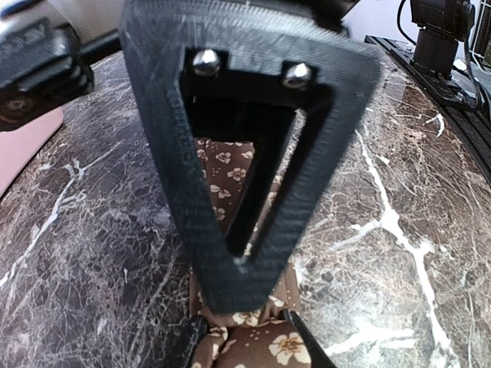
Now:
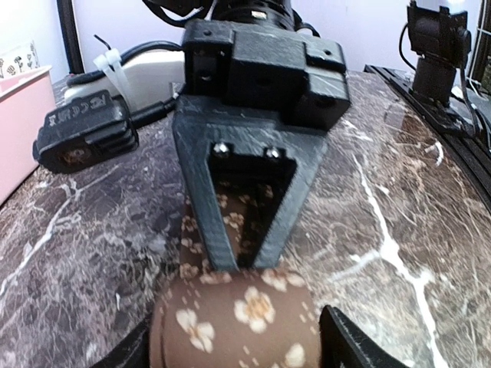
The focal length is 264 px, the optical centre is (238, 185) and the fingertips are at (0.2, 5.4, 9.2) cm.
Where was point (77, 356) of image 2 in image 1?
[89, 332]
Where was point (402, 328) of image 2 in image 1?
[402, 297]
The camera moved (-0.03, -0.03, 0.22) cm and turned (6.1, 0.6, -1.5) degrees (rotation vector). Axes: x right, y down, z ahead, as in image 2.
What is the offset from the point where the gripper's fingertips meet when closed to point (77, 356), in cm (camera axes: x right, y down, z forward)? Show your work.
Same point in image 1: (89, 332)
Lens distortion: too large to triangulate
Depth ≈ 8.7 cm
Right of the camera ≈ -7.4 cm
Down from the camera ≈ 7.9 cm
From the fingertips = (right, down, depth) − fingertips = (-7.4, 7.9, 8.7) − (0.2, 5.4, 9.2) = (-7.6, 2.5, -0.5) cm
Between the fingers? no
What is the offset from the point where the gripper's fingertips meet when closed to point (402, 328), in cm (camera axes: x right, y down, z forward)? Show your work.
Same point in image 1: (402, 297)
Lens distortion: too large to triangulate
Depth ≈ 9.5 cm
Right of the camera ≈ 7.7 cm
Down from the camera ≈ 6.8 cm
From the fingertips = (right, down, depth) − fingertips = (7.7, 6.8, 9.5) − (0.2, 5.4, 9.2) = (7.5, 1.4, 0.3) cm
Between the fingers? no
